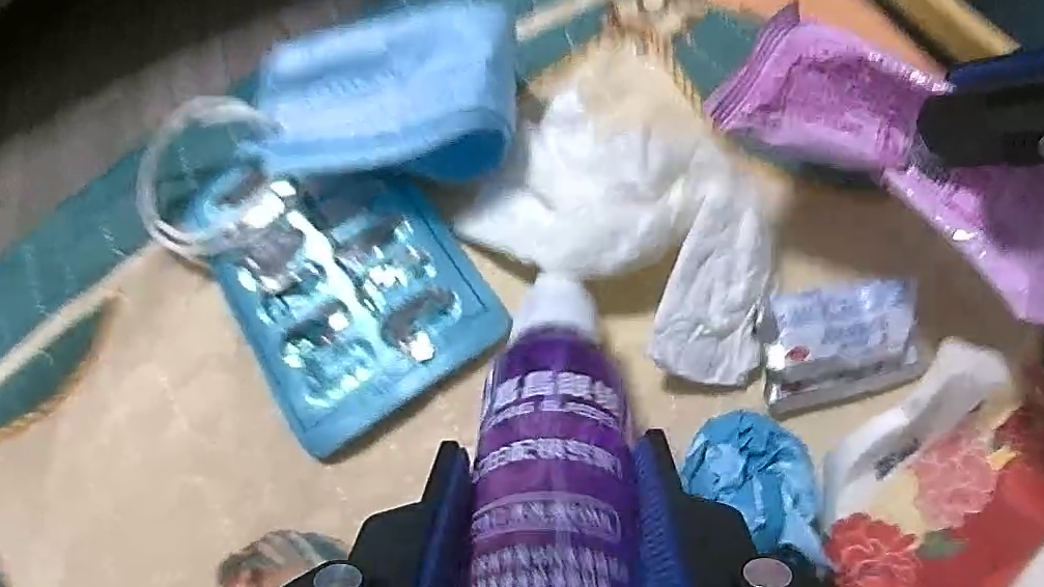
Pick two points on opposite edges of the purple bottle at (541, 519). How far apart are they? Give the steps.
True span: about 2.8 cm
Opposite edges: (471, 523), (636, 514)
Apparent span = sqrt((636 - 471)^2 + (523 - 514)^2) = 165 px
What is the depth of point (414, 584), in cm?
7.8
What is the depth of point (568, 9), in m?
0.21
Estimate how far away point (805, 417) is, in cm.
16.8
